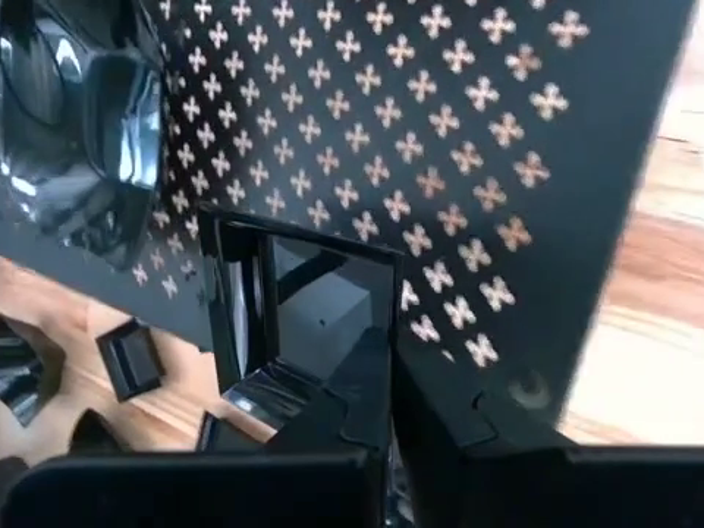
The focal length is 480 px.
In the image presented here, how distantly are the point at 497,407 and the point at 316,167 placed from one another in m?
0.094

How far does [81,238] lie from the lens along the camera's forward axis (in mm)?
171

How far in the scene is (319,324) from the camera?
0.133 m

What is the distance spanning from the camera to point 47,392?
467 mm

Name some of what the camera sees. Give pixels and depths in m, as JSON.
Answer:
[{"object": "small square glossy black plate", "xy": [298, 330], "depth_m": 0.138}]

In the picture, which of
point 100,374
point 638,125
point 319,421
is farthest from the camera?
point 100,374

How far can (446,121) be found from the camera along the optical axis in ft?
0.403

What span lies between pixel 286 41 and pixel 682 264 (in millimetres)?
213

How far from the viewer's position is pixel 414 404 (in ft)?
0.258

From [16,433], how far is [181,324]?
0.505 metres

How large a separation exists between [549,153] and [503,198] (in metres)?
0.015

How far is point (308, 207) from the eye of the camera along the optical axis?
5.70 inches

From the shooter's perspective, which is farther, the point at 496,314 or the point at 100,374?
the point at 100,374

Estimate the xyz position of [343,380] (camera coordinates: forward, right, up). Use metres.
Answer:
(0.077, -0.001, -0.019)

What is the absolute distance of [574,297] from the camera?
114mm

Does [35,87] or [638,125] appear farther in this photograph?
[35,87]

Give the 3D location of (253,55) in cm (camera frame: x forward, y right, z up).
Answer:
(14.7, -3.1, 6.5)

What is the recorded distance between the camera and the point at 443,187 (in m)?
0.125
